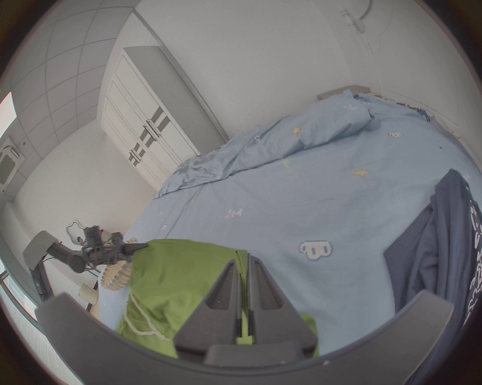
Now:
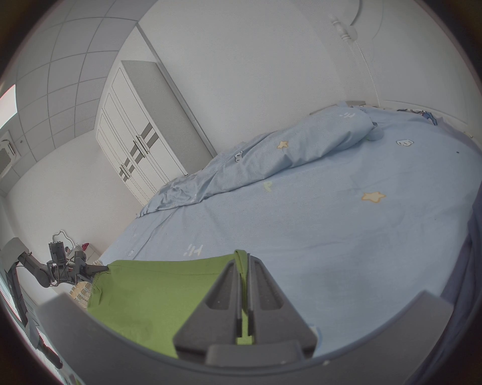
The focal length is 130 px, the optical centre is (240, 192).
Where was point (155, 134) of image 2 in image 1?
[166, 118]
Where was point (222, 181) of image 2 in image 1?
[245, 160]
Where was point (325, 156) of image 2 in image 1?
[330, 141]
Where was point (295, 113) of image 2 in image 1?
[303, 95]
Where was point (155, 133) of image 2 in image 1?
[166, 116]
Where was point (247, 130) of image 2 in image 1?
[256, 111]
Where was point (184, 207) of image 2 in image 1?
[210, 183]
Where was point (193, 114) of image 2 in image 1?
[201, 96]
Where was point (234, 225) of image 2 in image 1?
[264, 192]
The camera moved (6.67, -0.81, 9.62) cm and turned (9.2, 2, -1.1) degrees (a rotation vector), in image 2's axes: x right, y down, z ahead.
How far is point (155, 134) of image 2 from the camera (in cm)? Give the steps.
Same point in image 1: (166, 118)
Lens distortion: too large to triangulate
Depth by eye ≈ 105.7 cm
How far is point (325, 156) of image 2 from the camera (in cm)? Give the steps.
Same point in image 1: (330, 141)
Lens distortion: too large to triangulate
Depth by eye ≈ 29.5 cm
